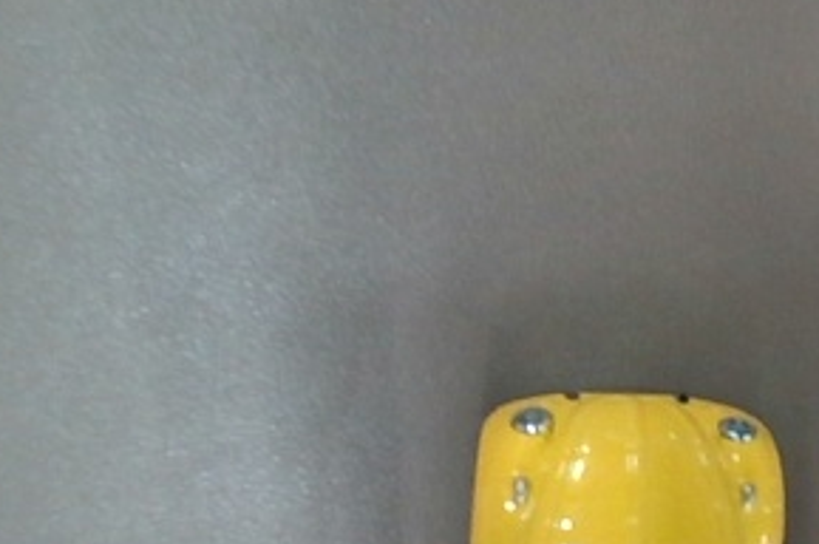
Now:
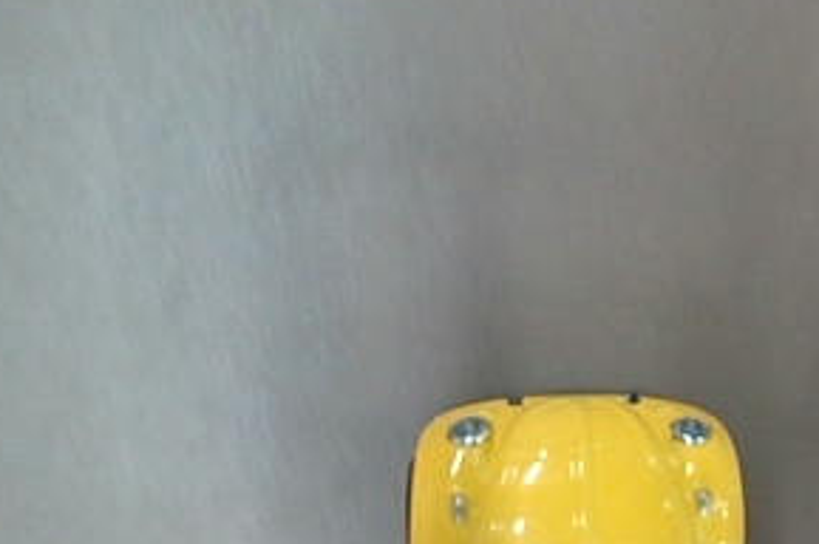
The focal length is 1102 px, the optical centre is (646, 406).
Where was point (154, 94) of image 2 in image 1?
out of view
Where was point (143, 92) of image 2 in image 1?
out of view
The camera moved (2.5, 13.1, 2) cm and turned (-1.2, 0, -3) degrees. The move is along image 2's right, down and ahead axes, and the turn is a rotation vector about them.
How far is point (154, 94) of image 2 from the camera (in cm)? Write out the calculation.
Same point in image 1: out of view, so can't triangulate
Estimated depth ≈ 15.8 cm
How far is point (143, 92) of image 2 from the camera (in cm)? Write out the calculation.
Same point in image 1: out of view, so can't triangulate
Estimated depth ≈ 15.8 cm
